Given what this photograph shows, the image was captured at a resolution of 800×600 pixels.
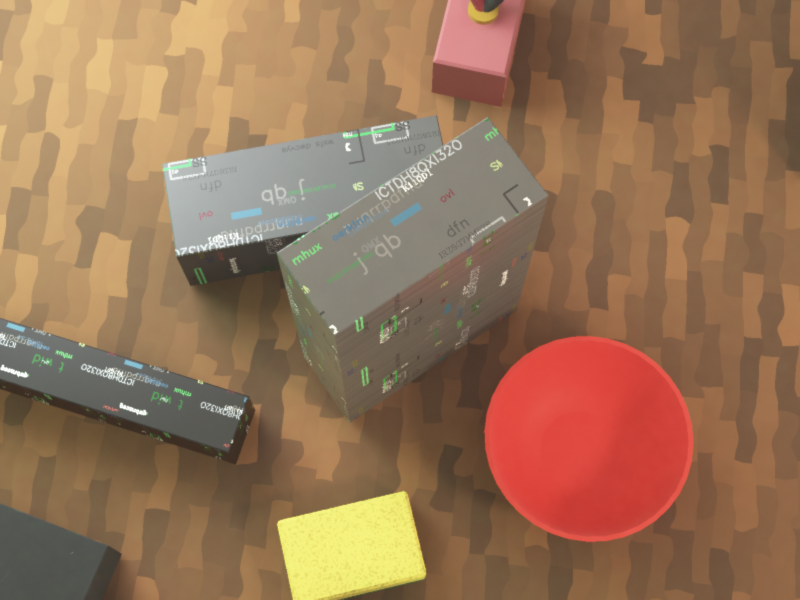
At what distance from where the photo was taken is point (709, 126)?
3.398 feet

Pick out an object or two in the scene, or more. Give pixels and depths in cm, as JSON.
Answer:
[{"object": "bowl", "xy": [588, 438], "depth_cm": 96.3}]

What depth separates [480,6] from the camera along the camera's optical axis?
0.993 metres

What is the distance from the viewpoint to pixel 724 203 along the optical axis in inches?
40.07

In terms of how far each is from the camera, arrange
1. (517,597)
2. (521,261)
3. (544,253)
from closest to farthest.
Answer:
(521,261) < (517,597) < (544,253)

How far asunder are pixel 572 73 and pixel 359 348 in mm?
346

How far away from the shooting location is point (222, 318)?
0.993 meters

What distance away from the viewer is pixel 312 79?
1047 millimetres

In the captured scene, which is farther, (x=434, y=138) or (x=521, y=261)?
(x=434, y=138)

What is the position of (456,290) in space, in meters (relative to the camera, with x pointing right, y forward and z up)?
(0.034, 0.834, 0.006)

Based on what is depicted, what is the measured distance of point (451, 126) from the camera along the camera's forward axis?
3.398ft

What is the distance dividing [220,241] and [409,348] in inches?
6.05

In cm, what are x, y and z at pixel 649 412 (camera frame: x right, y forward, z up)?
(17.0, 95.2, -7.7)

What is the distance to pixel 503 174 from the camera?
0.780 m

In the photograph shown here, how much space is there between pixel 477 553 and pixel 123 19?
0.480 metres

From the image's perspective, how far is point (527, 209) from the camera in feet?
2.543

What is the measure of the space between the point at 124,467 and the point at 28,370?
0.094m

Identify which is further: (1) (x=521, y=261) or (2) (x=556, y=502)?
(2) (x=556, y=502)
